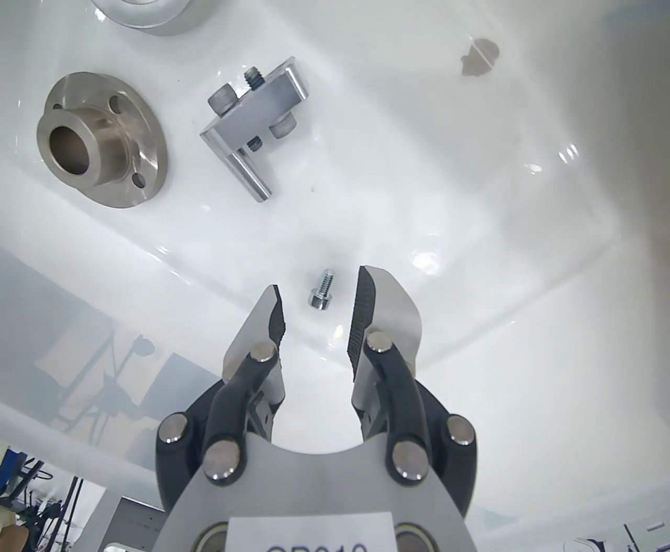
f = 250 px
### Which has the larger depth value, point (251,326) or point (352,223)?
point (352,223)

### Which has the larger depth value, point (483,139) or point (595,263)?
point (595,263)

### the depth at point (603,186)?
approximately 10 centimeters

### How much distance separates the camera from point (344,216)?
approximately 13 centimeters

### dist point (603,186) to point (383,216)?
approximately 10 centimeters

